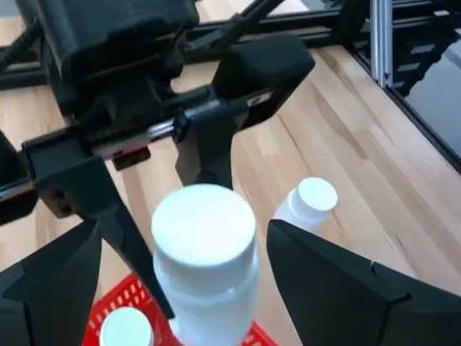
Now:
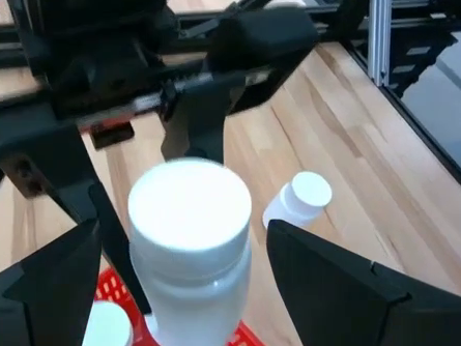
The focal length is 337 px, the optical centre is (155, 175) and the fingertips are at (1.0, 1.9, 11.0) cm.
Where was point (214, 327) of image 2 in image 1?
[229, 329]
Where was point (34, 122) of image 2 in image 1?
[65, 156]
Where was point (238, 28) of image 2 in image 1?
[239, 60]
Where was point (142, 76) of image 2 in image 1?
[156, 109]
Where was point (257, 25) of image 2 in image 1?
[256, 56]
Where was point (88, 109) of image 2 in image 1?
[109, 138]
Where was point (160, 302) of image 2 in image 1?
[183, 309]
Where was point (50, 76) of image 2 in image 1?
[76, 115]
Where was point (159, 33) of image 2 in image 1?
[168, 72]
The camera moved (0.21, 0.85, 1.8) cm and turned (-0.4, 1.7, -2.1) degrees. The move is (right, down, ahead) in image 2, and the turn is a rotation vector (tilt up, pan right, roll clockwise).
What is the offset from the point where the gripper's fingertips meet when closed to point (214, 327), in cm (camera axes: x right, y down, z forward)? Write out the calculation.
Match in image 1: (229, 329)
Lens distortion: small
Corrected for the turn = (229, 329) rotated by (0.4, -1.7, 2.1) degrees = (213, 328)
Disparity in x = 213 - 214 = -1 px, too small to triangulate
Estimated depth ≈ 11.5 cm
Right of the camera = (x - centre x) × depth / focal length = (214 - 155) × 11.5 / 337 = 2.0 cm
Down from the camera = (y - centre y) × depth / focal length = (327 - 175) × 11.5 / 337 = 5.2 cm
Offset = (right, down, depth) - fingertips = (2.0, 5.2, 11.5) - (1.0, 1.9, 11.0) = (1.0, 3.3, 0.5) cm
Between the fingers? no
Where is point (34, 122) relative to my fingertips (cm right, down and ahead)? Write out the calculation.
Match in image 1: (65, 156)
Lens distortion: small
Corrected for the turn = (65, 156) rotated by (0.4, -1.7, 2.1) degrees = (55, 150)
Disparity in y = 150 - 122 = 28 px
Pixels from centre = 150 - 175 = -25 px
Depth = (focal length × move down - pixels from centre × move ahead) / disparity = (337 × 0.85 - (-25) × 1.8) / 28 = (286.45 - (-45)) / 28 = 331.45 / 28 = 11.8 cm
Right of the camera = (x - centre x) × depth / focal length = (34 - 155) × 11.8 / 337 = -4.2 cm
Down from the camera = (y - centre y) × depth / focal length = (122 - 175) × 11.8 / 337 = -1.9 cm
Offset = (right, down, depth) - fingertips = (-4.2, -1.9, 11.8) - (1.0, 1.9, 11.0) = (-5.2, -3.8, 0.8) cm
Between the fingers? no
